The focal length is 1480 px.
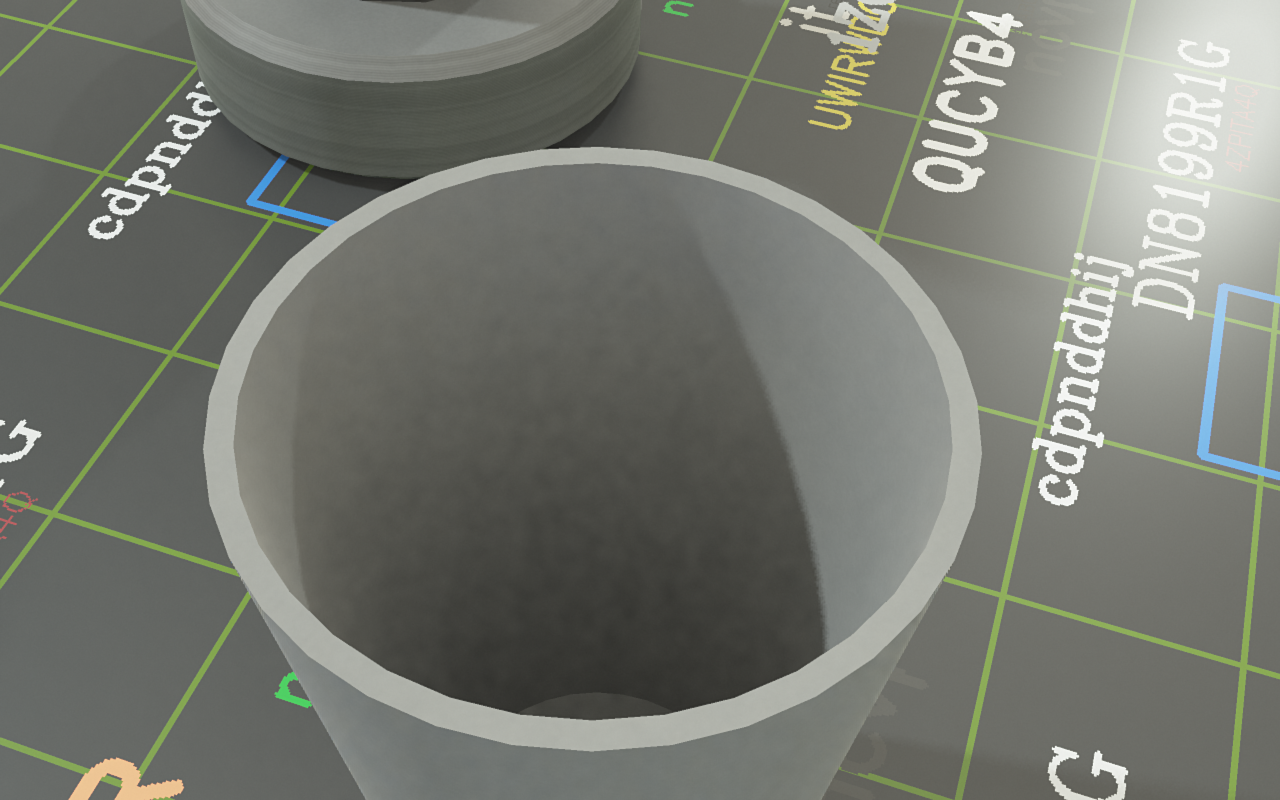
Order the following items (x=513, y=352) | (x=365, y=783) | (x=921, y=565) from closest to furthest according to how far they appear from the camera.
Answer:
(x=921, y=565) → (x=365, y=783) → (x=513, y=352)

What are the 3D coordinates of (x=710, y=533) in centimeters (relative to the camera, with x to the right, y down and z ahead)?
(1.0, 2.0, 22.0)

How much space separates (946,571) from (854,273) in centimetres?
4.3

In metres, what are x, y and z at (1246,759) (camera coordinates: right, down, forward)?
(0.105, 0.062, 0.255)

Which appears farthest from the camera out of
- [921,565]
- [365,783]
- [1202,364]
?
[1202,364]

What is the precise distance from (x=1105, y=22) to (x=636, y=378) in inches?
9.61

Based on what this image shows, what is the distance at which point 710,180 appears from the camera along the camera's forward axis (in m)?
0.179

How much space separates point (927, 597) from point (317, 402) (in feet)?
0.252

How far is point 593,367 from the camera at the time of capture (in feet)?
0.667

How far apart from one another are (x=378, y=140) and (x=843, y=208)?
0.351 feet

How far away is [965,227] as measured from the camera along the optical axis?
1.113 ft

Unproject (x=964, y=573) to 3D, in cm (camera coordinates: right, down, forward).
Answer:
(6.1, 3.3, 27.8)

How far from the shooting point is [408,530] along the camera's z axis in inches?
8.09

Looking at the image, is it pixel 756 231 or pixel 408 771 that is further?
pixel 756 231

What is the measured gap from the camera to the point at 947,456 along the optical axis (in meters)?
0.154

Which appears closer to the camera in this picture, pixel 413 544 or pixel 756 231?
pixel 756 231

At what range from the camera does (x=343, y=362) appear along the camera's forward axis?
179mm

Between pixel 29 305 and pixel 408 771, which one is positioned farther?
pixel 29 305

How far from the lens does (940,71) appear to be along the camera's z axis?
0.376m

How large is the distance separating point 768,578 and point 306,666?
0.089m

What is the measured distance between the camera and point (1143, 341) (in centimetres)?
31.8

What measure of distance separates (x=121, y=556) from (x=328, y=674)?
0.512ft

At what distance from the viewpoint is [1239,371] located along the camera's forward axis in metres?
0.313
